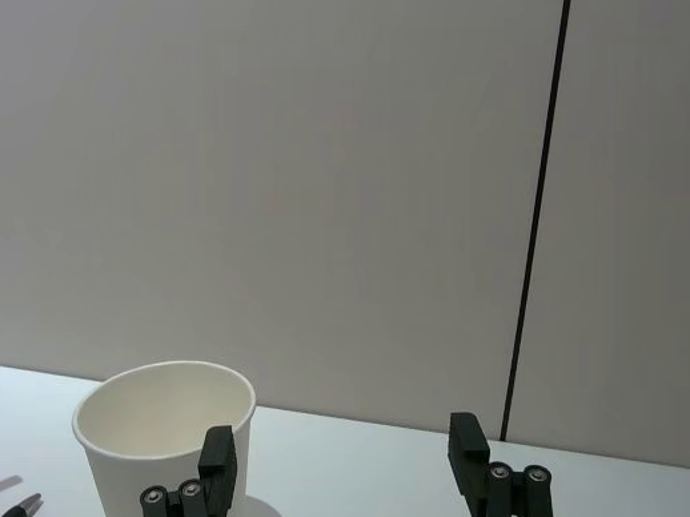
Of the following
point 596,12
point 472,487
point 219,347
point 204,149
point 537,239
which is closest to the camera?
point 472,487

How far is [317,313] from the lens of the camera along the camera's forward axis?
41.6cm

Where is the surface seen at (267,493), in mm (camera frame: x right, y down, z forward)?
(-54, 163, 355)

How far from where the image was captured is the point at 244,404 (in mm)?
274

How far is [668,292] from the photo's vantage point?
355 mm

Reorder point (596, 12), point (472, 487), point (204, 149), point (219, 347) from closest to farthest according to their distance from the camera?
point (472, 487), point (596, 12), point (204, 149), point (219, 347)

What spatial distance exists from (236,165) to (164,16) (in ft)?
0.374

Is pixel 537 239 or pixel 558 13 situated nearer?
pixel 558 13

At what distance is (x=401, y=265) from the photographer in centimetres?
39.0

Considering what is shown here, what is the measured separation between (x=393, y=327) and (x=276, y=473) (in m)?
0.139

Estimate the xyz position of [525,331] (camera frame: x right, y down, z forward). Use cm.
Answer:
(13.2, 5.3, 38.4)

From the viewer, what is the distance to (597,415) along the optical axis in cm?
39.1

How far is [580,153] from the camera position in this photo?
34.3 cm

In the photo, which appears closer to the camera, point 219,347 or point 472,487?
point 472,487

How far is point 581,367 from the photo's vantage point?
0.383 metres

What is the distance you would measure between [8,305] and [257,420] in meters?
0.263

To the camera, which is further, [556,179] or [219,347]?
[219,347]

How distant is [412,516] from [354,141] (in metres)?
0.257

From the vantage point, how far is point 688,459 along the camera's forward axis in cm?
38.7

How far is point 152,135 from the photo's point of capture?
0.401 metres

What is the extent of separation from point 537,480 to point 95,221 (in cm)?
40.7

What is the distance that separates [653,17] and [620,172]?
0.293ft

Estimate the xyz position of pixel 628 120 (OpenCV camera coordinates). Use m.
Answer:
(0.175, -0.085, 0.331)
